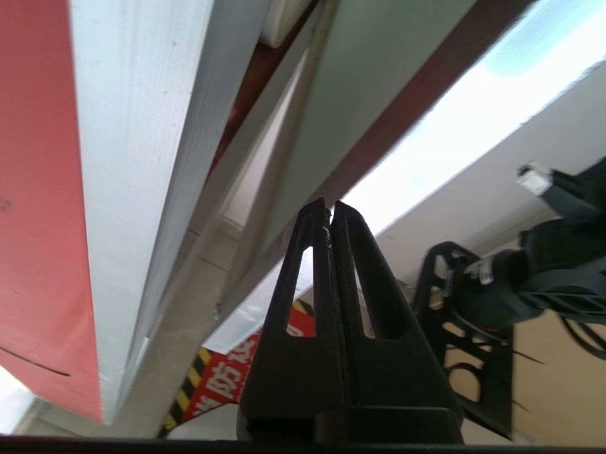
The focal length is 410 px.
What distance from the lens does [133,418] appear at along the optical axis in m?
1.15

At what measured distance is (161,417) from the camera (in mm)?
1184

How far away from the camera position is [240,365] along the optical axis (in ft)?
4.46

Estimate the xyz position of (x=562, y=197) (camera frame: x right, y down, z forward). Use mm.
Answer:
(217, -25, 347)

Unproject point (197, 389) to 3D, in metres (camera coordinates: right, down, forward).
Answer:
(-0.330, 0.510, 1.263)

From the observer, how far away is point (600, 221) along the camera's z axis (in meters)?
0.36

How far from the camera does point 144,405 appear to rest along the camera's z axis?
1181 millimetres

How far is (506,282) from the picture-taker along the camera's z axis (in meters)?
0.46

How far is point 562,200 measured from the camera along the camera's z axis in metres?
0.35

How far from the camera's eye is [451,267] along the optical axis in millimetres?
539

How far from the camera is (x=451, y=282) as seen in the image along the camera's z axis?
52.9 cm
